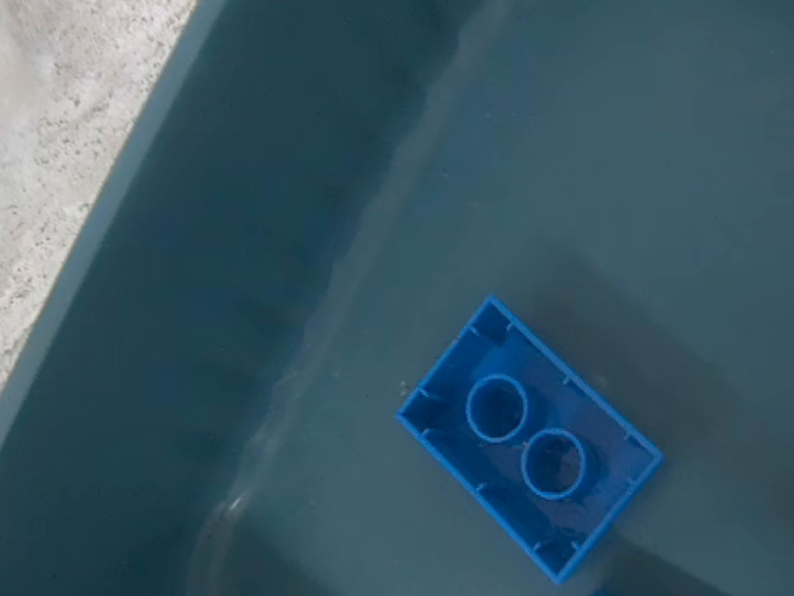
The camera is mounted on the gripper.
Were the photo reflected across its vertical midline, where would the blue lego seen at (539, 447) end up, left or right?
left
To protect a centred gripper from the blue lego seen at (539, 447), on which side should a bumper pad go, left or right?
right
